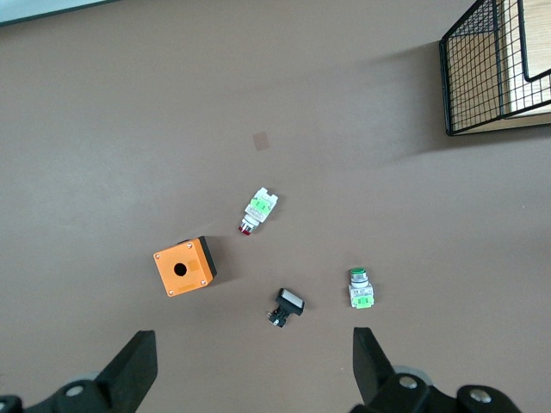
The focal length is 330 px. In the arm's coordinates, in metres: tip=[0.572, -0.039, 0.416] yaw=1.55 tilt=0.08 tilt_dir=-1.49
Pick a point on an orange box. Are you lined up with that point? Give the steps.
Orange box: pixel (186, 267)
Going straight down, the gripper lands at: (292, 222)
Error right in the picture ≈ -0.172 m
Error up in the picture ≈ -0.065 m
Picture right, in the arm's axes = (cos(yaw), sin(yaw)) = (cos(1.55), sin(1.55)) = (0.021, 1.000)
Picture up, in the arm's axes = (-sin(yaw), cos(yaw)) = (-1.000, 0.021)
Move = error right × picture right + error up × picture up = -0.172 × (0.021, 1.000) + (-0.065) × (-1.000, 0.021) = (0.061, -0.173) m
New position = tip + move = (0.572, -0.039) + (0.061, -0.173) = (0.633, -0.212) m
Distance to move = √(0.061² + (-0.173)²) = 0.183 m
Lined up (within 0.02 m)? 0.183 ≥ 0.02, so no
